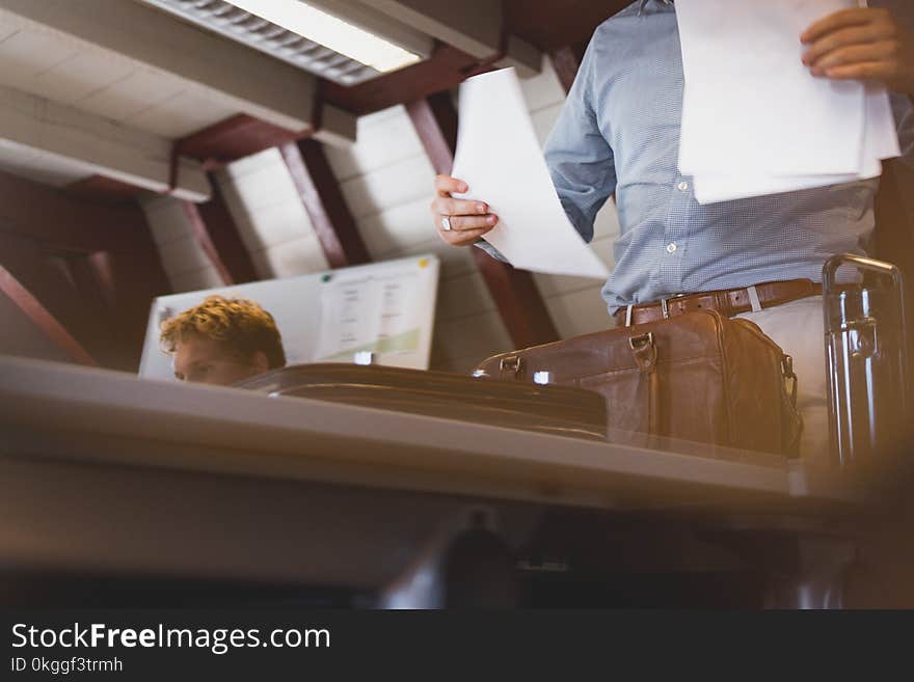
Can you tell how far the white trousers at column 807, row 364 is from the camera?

222 centimeters

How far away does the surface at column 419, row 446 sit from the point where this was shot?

140 centimeters

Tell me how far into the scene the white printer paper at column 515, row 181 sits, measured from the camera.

190 centimeters

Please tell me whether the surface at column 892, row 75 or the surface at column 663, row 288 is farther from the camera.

the surface at column 663, row 288

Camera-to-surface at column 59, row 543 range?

131 centimeters

